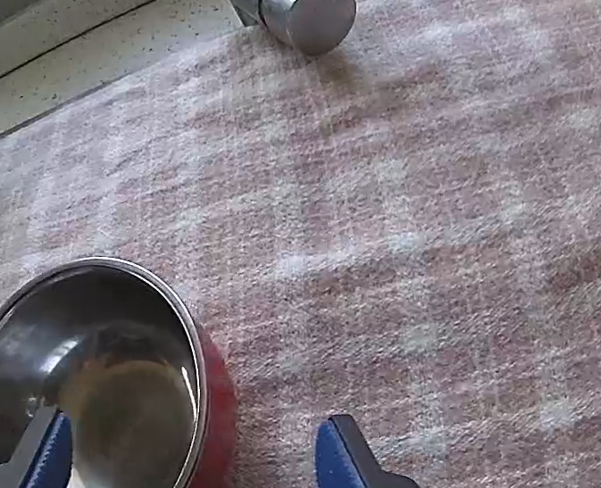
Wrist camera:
Estimate how far the point at (471,109) lies from the point at (321,388) in the physical scene. Answer in a sentence. -> Taking depth into account, the point at (321,388) and the point at (471,109) are 0.143 metres apart.
How distant is the point at (208,141) from the point at (310,133)? Answer in a sentence. -> The point at (310,133) and the point at (208,141) sit about 0.055 metres from each other.
Estimate the distance between the camera and the point at (208,141). Answer in a sentence. -> From where the picture was taken, the point at (208,141) is about 0.281 metres away.
How far from the point at (193,63) is the point at (512,97)? Answer in a sentence. -> The direct distance between the point at (512,97) and the point at (193,63) works out to 0.185 metres.
Is the point at (193,63) or is the point at (512,97) the farther one from the camera? Answer in a sentence. -> Between the point at (193,63) and the point at (512,97), the object deeper in the scene is the point at (193,63).
how about the point at (471,109), is it farther than 0.5 metres from the camera
Write 1 for yes and 0 for no. -> 0
Can you tell how far the point at (321,388) is from the camera? Answer in a sentence. -> In camera coordinates, the point at (321,388) has a depth of 0.203 metres.
From where the camera stands, is the point at (246,59) or the point at (310,133) closer? Answer in a sentence. -> Depth-wise, of the point at (246,59) and the point at (310,133), the nearer is the point at (310,133).
